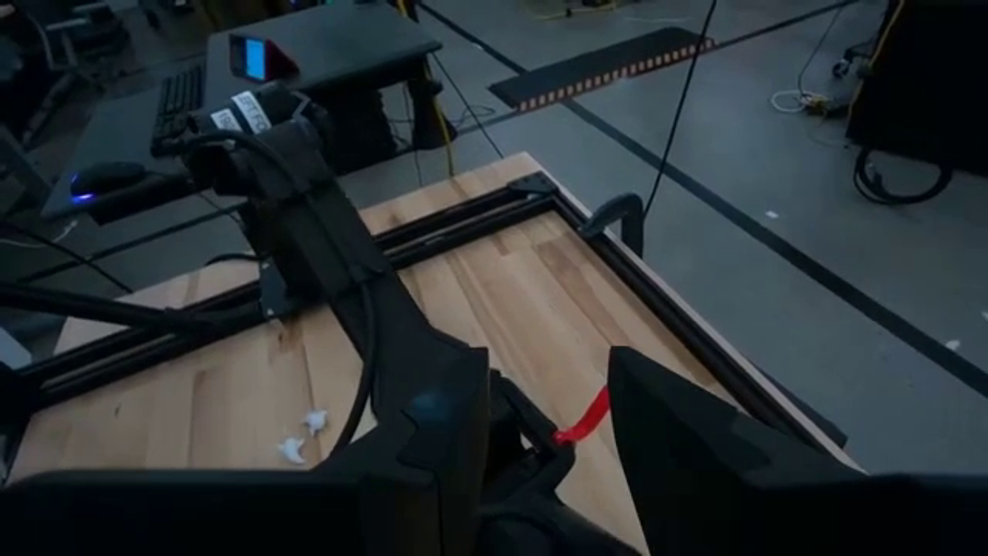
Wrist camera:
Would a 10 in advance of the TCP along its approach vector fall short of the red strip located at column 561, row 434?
No.
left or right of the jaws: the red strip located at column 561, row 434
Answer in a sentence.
Aligning the TCP with the red strip located at column 561, row 434 requires a shift to the right.
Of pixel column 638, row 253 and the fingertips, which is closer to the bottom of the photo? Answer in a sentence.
The fingertips are nearer the bottom of the photo than pixel column 638, row 253.
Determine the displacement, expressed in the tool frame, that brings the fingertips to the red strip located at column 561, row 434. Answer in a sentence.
In the end effector's own frame, reaching the red strip located at column 561, row 434 takes a move of 1.0 in to the right, 5.2 in down and 5.7 in forward.
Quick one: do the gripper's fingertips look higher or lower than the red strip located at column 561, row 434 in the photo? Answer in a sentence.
In the photo, the gripper's fingertips appear higher than the red strip located at column 561, row 434.
